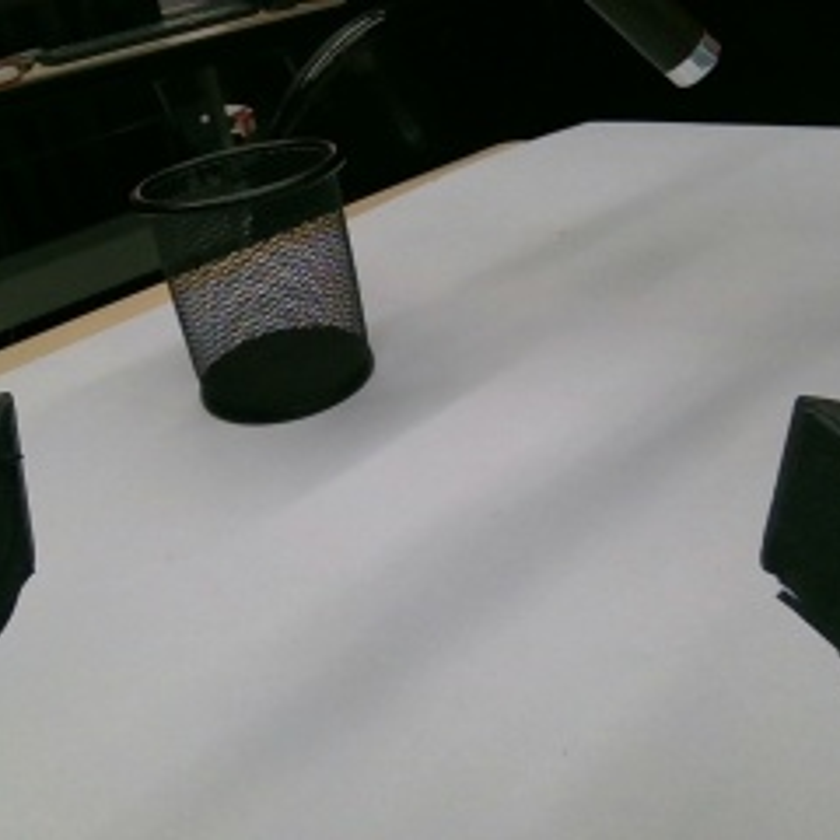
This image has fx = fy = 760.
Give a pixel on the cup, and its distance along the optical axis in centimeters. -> 267,278, 30 cm
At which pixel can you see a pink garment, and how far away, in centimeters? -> This photo doesn't show any pink garment.
